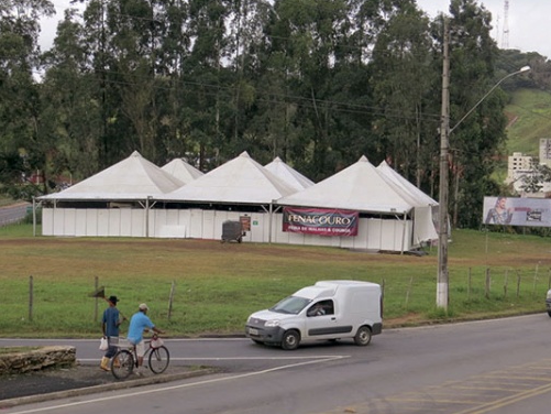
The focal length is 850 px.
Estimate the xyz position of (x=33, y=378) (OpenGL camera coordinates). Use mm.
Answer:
(-4799, -3393, -16735)

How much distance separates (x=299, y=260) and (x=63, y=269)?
1445cm

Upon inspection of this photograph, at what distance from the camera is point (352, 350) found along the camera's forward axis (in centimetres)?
2308

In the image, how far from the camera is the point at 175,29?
79585 millimetres

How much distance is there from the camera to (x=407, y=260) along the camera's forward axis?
2069 inches

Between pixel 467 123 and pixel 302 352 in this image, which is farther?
pixel 467 123

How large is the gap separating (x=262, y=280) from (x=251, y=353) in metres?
14.3

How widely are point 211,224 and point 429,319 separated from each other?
103 feet

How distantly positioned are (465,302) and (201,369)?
1764 centimetres

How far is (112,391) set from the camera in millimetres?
16560

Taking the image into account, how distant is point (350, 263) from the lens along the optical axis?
154 ft

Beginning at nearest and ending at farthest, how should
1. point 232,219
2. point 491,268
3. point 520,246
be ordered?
1. point 491,268
2. point 232,219
3. point 520,246

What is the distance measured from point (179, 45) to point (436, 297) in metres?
52.1

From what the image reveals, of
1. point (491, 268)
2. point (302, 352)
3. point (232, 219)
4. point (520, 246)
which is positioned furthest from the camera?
point (520, 246)

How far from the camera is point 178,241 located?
186 feet

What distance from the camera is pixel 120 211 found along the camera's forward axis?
60713 millimetres

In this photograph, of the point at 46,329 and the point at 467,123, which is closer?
the point at 46,329

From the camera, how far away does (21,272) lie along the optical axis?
36.0m

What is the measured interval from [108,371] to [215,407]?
12.9 ft

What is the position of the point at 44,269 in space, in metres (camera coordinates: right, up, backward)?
(-10.35, -2.79, -37.84)

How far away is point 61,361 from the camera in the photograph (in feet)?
58.5

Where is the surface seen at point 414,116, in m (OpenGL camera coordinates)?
(12.67, 8.30, -78.23)

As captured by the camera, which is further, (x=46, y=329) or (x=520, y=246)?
(x=520, y=246)
